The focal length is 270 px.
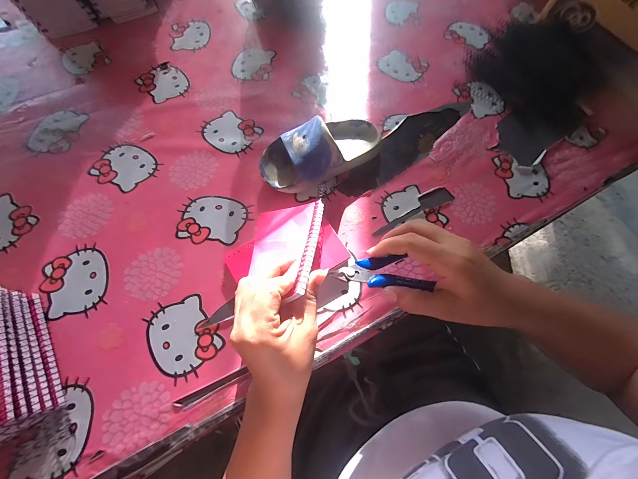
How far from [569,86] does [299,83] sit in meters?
0.448

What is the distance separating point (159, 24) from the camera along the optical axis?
50.3 cm

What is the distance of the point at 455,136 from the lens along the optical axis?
1.368ft

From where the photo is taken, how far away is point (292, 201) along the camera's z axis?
0.372 m

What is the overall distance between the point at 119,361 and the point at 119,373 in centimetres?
1.1

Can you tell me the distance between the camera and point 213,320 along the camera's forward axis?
0.312 metres

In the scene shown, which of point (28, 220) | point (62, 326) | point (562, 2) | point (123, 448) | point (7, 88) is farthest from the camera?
point (562, 2)

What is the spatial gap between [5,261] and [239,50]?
0.458 m

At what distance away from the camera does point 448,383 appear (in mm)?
370

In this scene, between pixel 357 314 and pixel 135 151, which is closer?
pixel 357 314

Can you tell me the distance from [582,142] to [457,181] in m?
0.220

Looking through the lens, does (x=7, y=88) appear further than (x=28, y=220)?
Yes

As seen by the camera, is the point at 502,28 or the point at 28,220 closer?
the point at 28,220

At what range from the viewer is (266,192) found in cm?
37.7

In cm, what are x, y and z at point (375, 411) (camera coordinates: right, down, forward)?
(6.9, 21.2, 33.5)

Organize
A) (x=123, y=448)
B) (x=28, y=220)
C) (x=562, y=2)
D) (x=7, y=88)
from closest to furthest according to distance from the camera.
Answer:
(x=123, y=448), (x=28, y=220), (x=7, y=88), (x=562, y=2)

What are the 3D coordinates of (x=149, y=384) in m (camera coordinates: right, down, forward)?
(-0.178, 0.152, 0.285)

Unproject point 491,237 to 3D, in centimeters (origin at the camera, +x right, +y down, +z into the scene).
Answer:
(22.6, -0.3, 35.5)

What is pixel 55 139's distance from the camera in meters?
0.400

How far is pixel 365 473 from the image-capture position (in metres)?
0.266

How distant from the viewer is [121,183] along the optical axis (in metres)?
0.378

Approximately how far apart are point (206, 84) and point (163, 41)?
0.447 ft

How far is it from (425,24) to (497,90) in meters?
0.202
